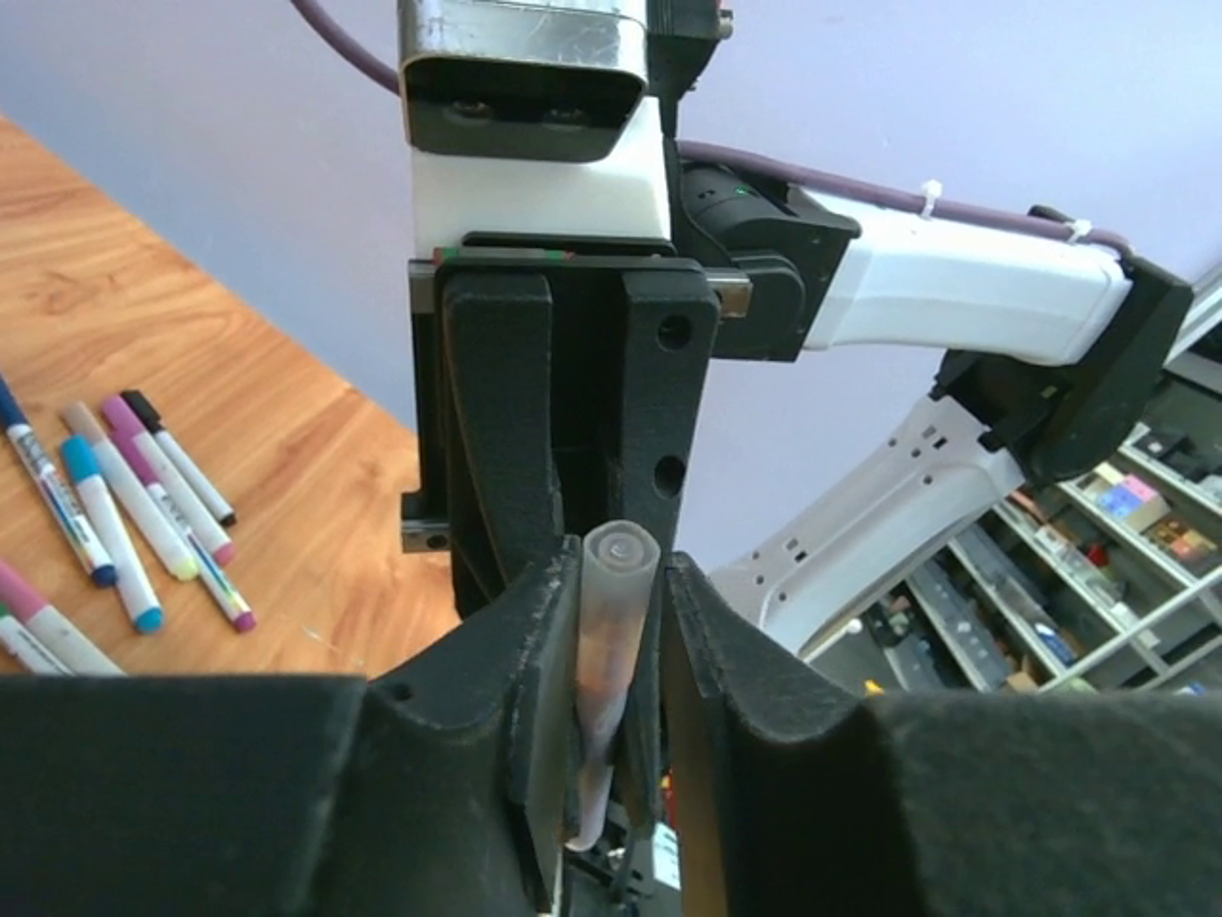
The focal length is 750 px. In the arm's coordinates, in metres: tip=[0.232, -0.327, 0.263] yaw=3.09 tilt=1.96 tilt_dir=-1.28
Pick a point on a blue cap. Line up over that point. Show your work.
Blue cap: pixel (79, 453)
Spot straight below the gripper: below the image
Gap right in the image ~ -0.179 m
Gap up in the image ~ 0.224 m
Image right, in the arm's axes = (cos(yaw), sin(yaw)) = (cos(3.09), sin(3.09)) = (-0.999, 0.052)
Image up, in the arm's axes = (-sin(yaw), cos(yaw)) = (-0.052, -0.999)
Move = gap right * image right + gap up * image up = -0.179 * (-0.999, 0.052) + 0.224 * (-0.052, -0.999) = (0.167, -0.233) m
New position = tip + move = (0.232, -0.327) + (0.167, -0.233) = (0.399, -0.560) m
Distance to move = sqrt(0.167**2 + (-0.233)**2) = 0.287 m
Already lined up (within 0.02 m)? 0.287 >= 0.02, so no
